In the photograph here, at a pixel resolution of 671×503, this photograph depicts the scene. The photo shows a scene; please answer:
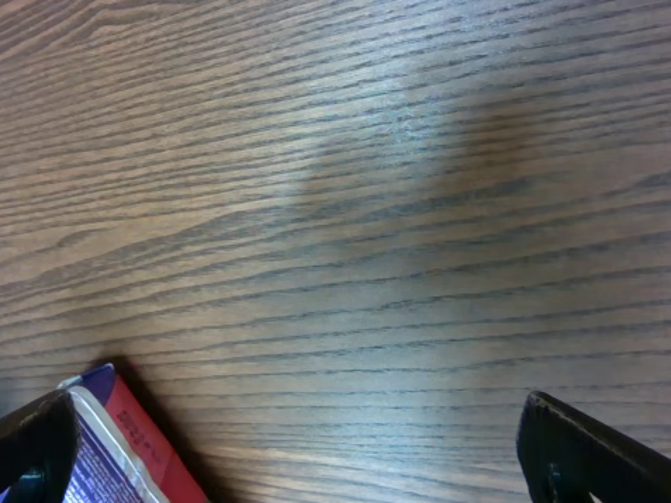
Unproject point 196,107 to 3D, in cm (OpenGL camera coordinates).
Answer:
(-5.5, 5.6, -17.4)

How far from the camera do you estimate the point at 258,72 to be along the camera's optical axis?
0.165 metres

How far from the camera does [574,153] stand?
0.151m

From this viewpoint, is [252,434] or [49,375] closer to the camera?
[252,434]

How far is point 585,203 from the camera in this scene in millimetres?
155

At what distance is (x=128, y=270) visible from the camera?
20.7cm

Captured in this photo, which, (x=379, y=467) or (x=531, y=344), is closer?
(x=531, y=344)

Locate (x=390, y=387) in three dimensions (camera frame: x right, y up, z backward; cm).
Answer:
(2.2, -5.7, -19.4)

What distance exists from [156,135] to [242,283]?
0.233 ft

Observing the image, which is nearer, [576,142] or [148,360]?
[576,142]

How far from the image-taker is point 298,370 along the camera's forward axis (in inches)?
7.95

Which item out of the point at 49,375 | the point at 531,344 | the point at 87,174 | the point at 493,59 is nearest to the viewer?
the point at 493,59

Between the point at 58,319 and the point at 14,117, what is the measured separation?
10.3cm

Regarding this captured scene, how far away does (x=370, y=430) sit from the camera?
20.3 cm

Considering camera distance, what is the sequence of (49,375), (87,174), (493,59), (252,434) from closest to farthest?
(493,59) → (87,174) → (252,434) → (49,375)

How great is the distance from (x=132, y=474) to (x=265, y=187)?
136 mm

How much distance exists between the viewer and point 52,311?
0.227 m

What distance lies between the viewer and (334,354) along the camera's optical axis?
195 millimetres

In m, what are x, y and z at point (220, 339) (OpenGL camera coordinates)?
(-0.053, -0.040, -0.207)

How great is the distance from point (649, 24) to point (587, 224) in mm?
59

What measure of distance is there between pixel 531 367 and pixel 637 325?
37 mm

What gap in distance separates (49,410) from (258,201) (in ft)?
0.374

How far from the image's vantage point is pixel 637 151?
0.482ft
